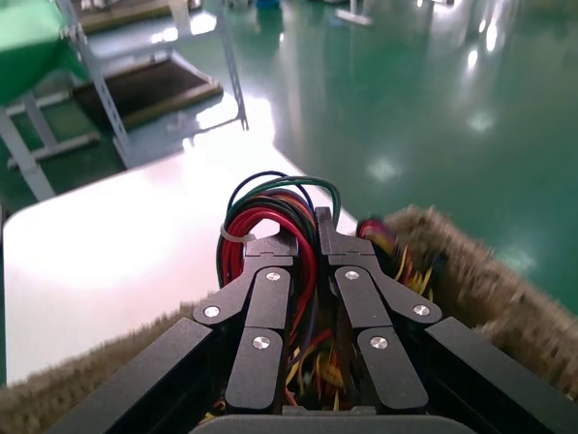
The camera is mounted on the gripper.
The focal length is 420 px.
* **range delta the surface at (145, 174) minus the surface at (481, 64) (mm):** -1431
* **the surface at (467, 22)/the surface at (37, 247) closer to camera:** surface at (37, 247)
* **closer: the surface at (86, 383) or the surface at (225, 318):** surface at (225, 318)
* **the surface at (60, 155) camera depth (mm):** 2336
